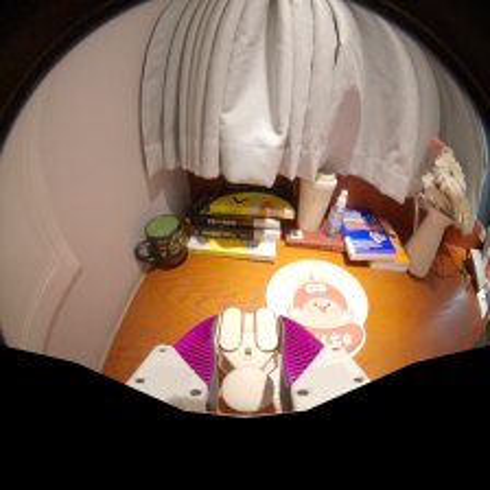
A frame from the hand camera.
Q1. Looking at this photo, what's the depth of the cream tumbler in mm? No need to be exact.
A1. 413 mm.

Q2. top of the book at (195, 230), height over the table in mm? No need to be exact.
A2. Its top is 56 mm up.

